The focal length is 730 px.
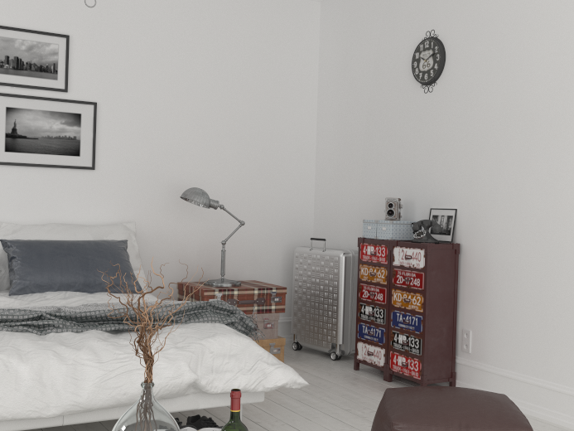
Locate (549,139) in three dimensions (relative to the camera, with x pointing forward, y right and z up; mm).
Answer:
(4079, 1466, 423)

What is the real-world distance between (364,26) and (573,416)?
323 cm

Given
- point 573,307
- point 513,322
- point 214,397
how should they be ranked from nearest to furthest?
1. point 214,397
2. point 573,307
3. point 513,322

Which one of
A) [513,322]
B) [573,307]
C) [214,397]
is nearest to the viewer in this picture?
[214,397]

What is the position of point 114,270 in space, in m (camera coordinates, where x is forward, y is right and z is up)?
(4.74, -1.11, -0.35)

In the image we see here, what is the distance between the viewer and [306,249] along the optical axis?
18.9ft

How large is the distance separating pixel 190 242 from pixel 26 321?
7.86 ft

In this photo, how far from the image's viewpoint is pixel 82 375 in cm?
301

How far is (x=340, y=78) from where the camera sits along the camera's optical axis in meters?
5.95

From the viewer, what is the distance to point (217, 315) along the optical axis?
3.73 meters

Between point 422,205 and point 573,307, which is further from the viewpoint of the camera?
point 422,205

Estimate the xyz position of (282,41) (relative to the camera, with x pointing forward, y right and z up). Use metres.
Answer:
(6.06, -0.04, 1.44)

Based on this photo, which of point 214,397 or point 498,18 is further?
point 498,18

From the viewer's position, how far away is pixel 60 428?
365 centimetres

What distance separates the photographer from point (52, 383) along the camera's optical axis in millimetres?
2944

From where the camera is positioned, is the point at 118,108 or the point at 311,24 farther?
the point at 311,24

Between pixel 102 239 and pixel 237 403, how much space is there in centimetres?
327

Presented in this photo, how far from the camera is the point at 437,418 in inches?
105

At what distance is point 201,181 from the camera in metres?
5.74

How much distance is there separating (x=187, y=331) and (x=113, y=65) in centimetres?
266

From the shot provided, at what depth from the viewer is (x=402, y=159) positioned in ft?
17.1

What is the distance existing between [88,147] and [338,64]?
2.10 m

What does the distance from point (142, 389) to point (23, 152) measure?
3381 millimetres
